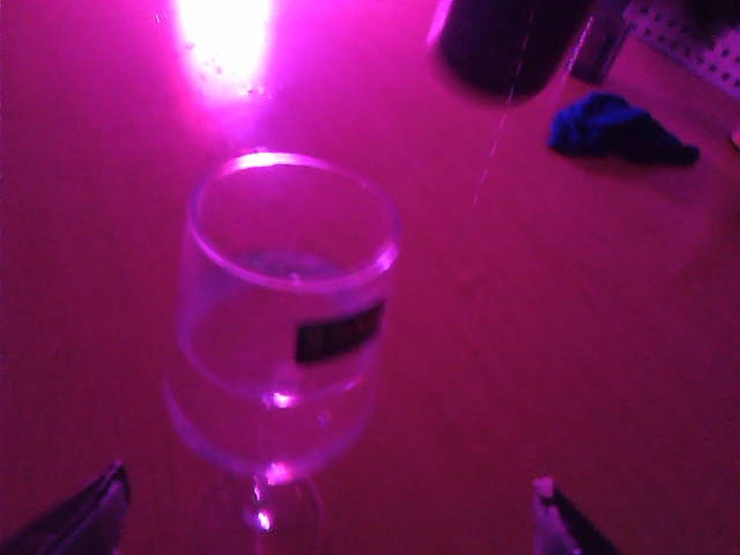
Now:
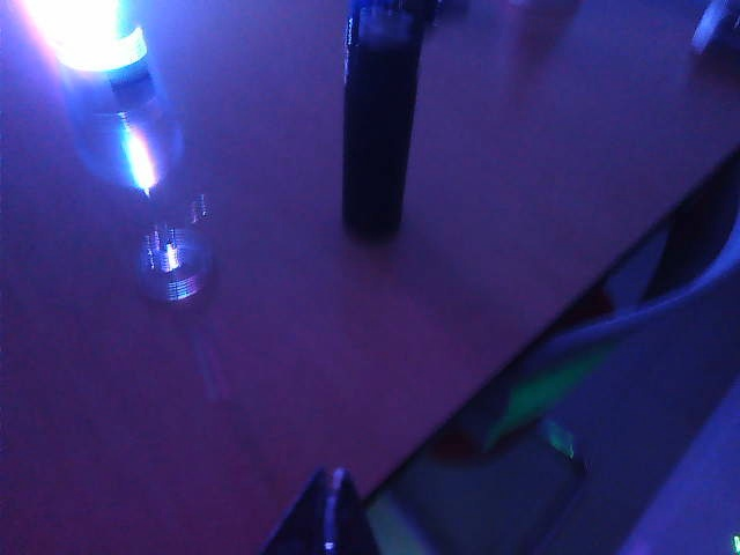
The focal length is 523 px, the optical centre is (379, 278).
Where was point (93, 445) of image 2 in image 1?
out of view
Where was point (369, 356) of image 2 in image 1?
out of view
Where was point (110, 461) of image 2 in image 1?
out of view
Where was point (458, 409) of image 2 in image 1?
out of view
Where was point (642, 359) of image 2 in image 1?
out of view
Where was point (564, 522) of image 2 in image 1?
out of view
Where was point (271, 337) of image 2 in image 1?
out of view
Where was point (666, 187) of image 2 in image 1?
out of view
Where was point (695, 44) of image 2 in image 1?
out of view
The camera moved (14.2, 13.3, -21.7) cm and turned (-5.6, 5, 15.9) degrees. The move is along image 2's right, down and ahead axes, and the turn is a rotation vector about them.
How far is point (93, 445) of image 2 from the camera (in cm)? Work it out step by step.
In image 1: out of view, so can't triangulate
Estimated depth ≈ 39.9 cm
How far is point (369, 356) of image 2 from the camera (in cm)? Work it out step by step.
In image 1: out of view, so can't triangulate
Estimated depth ≈ 46.2 cm
